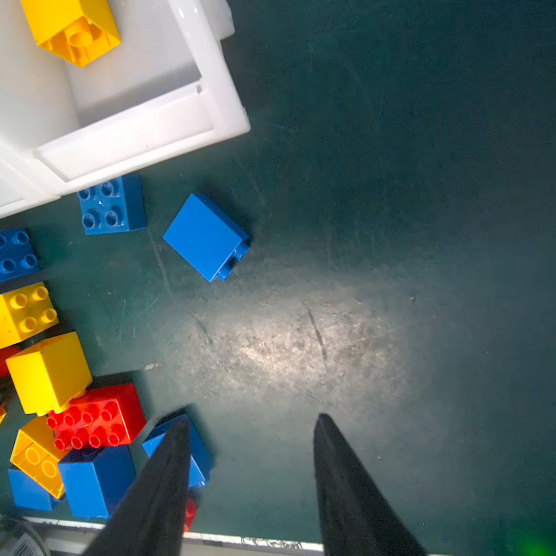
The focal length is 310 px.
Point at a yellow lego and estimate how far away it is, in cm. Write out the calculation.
Position in the image: (50, 369)
Opposite edges: (39, 342), (63, 410)
Size in pixels = sqrt((63 - 39)**2 + (410 - 342)**2) = 72 px
Physical size ~ 4.6 cm
Distance from the camera = focal length * physical size / size in pixels = 310 * 4.6 / 72 = 19.8 cm
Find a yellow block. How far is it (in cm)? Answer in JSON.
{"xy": [72, 26], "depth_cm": 16.5}
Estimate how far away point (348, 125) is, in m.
0.164
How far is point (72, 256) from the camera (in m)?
0.222
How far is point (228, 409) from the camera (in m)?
0.210
